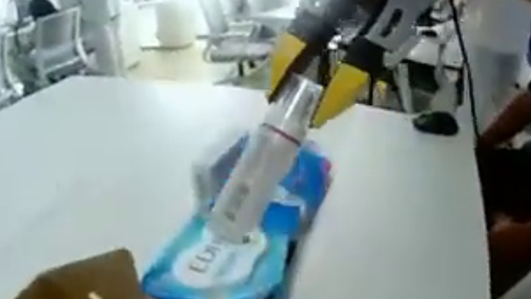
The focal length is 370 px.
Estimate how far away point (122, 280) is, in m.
0.246
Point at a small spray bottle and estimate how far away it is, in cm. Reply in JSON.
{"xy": [268, 155], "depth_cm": 23.8}
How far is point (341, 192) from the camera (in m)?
0.507
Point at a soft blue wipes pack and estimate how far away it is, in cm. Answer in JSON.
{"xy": [225, 282], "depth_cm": 32.1}
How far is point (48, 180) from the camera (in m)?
0.520
